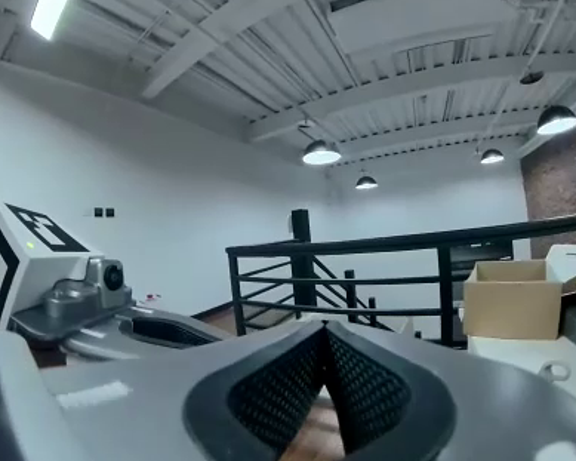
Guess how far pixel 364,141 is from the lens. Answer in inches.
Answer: Somewhere near 179.2 in.
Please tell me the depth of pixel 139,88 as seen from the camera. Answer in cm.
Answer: Approximately 215.8 cm.
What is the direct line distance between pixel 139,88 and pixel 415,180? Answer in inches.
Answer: Close to 242.7 in.
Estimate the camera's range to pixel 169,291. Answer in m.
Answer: Depth: 2.612 m.
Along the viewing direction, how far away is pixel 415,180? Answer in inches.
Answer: Around 211.3 in.
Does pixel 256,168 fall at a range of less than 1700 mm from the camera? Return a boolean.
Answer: false
